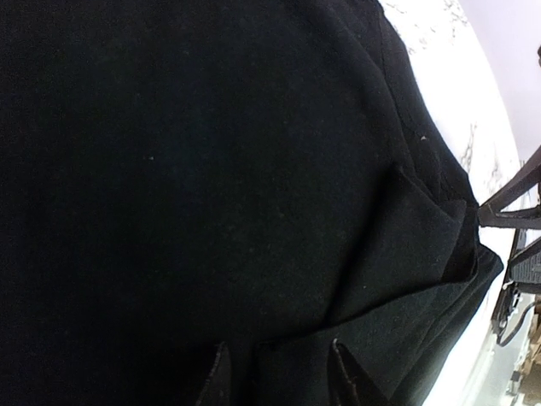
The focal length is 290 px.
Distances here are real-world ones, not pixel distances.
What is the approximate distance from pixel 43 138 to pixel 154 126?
35mm

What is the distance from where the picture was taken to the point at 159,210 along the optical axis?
0.08m

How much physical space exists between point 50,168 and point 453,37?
0.34 m

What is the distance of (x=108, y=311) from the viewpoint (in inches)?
2.90

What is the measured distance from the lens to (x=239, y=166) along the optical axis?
9.7cm

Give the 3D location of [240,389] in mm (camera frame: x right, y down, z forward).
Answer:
(-12, 71, 95)

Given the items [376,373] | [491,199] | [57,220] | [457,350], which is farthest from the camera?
[457,350]

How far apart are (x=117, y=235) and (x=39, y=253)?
2.5cm

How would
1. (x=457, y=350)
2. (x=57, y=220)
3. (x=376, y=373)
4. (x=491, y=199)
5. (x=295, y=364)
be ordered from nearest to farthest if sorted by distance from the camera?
1. (x=57, y=220)
2. (x=295, y=364)
3. (x=376, y=373)
4. (x=491, y=199)
5. (x=457, y=350)

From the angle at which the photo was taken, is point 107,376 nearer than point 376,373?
Yes

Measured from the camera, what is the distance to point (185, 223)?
3.45 inches

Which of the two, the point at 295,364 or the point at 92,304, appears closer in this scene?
the point at 92,304

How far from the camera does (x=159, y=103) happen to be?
0.274 feet

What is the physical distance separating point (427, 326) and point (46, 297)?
0.585ft

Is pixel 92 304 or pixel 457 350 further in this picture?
pixel 457 350

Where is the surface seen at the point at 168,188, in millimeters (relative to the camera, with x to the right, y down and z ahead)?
(-31, -5, 85)

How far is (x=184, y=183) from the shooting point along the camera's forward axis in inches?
3.45

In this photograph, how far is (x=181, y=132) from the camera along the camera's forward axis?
88mm

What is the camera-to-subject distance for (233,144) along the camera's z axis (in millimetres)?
96

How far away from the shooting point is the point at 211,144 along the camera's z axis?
0.09 m

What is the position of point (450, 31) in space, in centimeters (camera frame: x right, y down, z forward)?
(18.1, -17.5, 21.7)

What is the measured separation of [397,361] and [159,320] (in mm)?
123

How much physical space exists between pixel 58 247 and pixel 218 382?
0.06m
